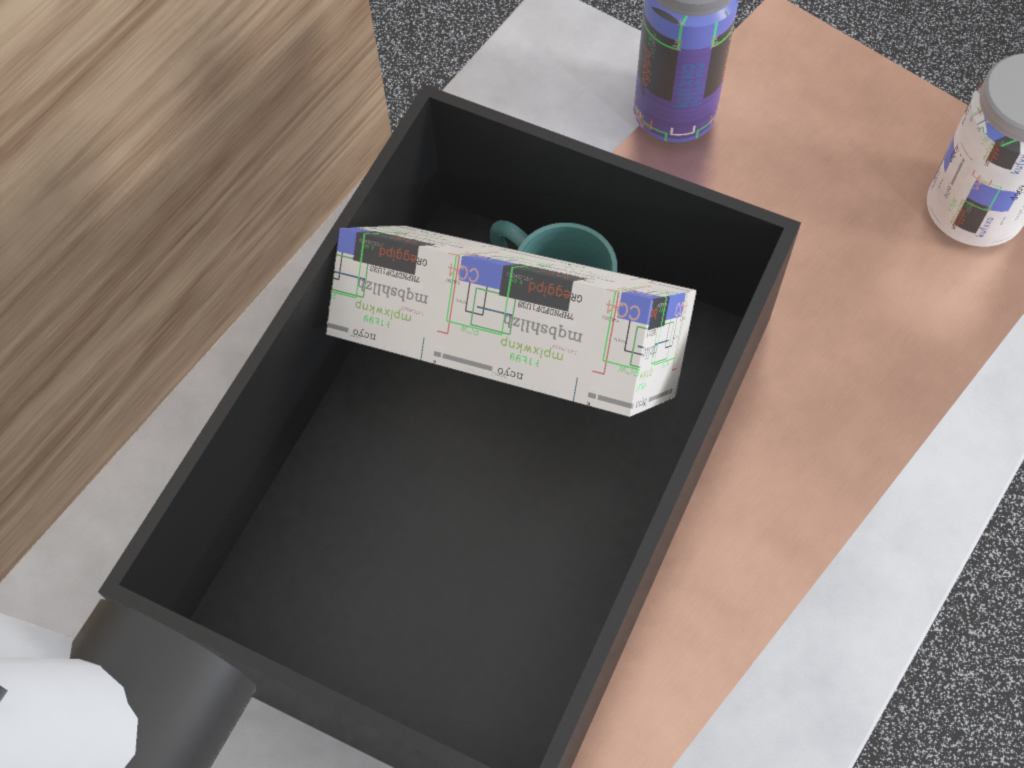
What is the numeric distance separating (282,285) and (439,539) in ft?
0.742

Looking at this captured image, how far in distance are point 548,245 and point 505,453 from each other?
14.1cm

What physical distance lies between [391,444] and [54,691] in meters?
0.444

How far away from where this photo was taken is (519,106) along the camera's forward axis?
0.964 metres

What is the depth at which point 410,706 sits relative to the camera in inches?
29.76

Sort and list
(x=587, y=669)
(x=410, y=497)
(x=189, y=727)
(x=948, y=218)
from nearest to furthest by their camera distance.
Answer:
(x=189, y=727) → (x=587, y=669) → (x=410, y=497) → (x=948, y=218)

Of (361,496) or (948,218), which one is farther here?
(948,218)

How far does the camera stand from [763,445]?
831mm

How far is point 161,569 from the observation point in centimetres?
71.5

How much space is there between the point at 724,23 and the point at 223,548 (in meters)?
0.474

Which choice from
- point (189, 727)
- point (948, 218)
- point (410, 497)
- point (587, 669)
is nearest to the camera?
point (189, 727)

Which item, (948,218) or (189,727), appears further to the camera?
(948,218)

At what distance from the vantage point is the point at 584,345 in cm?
70.1

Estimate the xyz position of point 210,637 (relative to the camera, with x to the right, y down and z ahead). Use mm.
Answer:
(-158, 133, 658)

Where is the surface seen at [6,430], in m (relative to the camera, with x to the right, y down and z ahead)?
(-0.436, 0.040, 1.082)

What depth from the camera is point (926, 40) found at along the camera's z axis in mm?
1969

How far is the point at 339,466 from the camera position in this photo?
828 mm

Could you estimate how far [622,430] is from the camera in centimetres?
83.5

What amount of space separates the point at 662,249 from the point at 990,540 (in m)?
0.953

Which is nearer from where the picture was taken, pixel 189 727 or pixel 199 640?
pixel 189 727

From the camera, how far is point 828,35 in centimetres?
98.8

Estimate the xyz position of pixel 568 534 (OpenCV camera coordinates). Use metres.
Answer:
(0.036, 0.096, 0.803)

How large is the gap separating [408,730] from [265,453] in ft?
0.756
